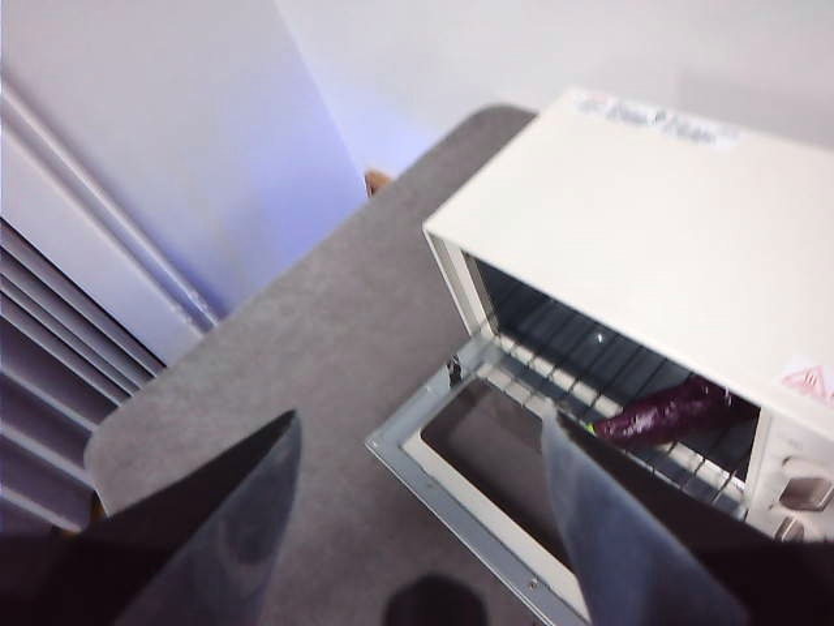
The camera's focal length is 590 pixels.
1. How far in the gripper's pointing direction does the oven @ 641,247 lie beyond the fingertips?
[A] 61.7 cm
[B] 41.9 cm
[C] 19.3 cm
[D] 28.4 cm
D
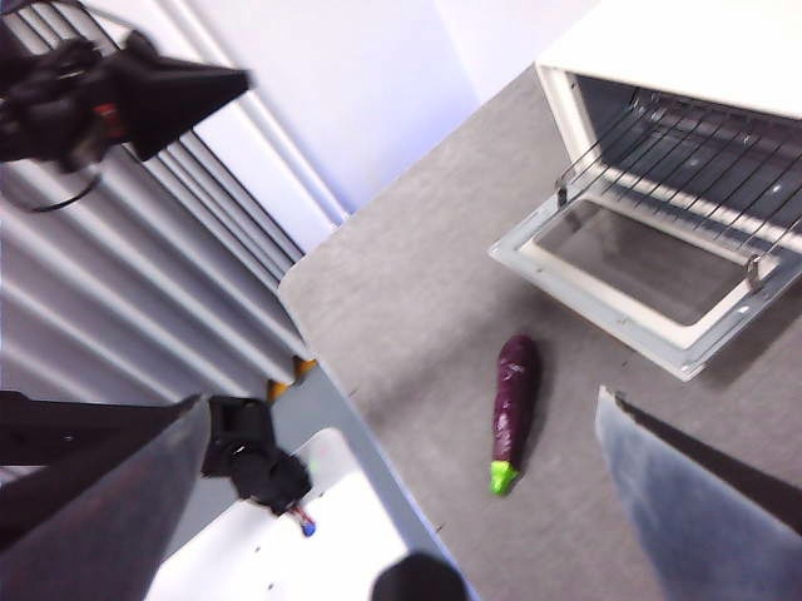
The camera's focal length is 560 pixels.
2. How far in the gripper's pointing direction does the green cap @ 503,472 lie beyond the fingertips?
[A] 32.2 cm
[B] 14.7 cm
A
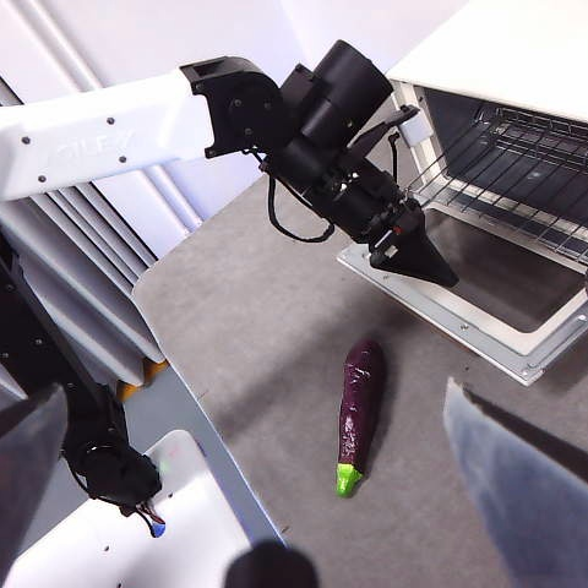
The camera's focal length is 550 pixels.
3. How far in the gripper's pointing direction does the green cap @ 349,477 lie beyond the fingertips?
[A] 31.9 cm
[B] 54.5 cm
A
